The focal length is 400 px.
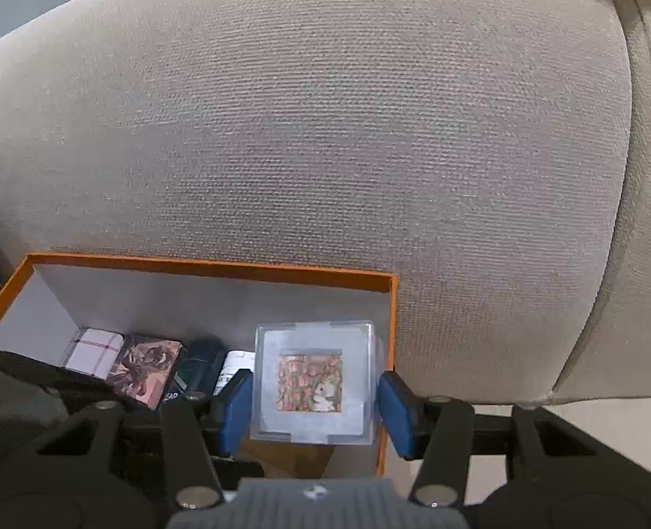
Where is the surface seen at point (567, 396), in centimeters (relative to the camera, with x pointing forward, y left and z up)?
(26.5, -19.3, -10.3)

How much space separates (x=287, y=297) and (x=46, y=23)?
0.846ft

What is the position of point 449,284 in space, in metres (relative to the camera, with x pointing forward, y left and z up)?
(0.244, -0.078, -0.012)

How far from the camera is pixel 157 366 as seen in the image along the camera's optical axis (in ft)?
0.982

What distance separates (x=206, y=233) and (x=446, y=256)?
0.502 feet

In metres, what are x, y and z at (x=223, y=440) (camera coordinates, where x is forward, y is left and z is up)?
(0.086, 0.024, -0.041)

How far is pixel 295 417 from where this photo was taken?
12.3 cm

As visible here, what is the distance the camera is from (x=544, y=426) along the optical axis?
74mm

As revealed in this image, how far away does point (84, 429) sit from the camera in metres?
0.072

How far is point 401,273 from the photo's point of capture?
247 millimetres

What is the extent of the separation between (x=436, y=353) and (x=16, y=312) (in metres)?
0.344

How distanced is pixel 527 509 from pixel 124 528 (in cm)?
5.9

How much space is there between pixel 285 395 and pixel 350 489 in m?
0.072

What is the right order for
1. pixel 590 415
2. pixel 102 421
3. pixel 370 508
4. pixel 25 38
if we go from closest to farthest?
pixel 370 508 < pixel 102 421 < pixel 25 38 < pixel 590 415

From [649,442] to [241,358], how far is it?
33.9cm

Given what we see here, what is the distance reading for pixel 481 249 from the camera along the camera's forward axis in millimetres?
225

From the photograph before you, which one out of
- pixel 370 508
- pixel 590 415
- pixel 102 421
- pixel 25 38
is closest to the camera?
pixel 370 508

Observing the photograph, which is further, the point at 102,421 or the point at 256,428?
the point at 256,428

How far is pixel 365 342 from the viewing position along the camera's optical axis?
12.9 cm

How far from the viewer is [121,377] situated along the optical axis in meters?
0.296

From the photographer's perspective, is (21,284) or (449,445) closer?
(449,445)

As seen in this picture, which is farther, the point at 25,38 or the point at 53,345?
the point at 53,345

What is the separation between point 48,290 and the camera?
1.006 ft
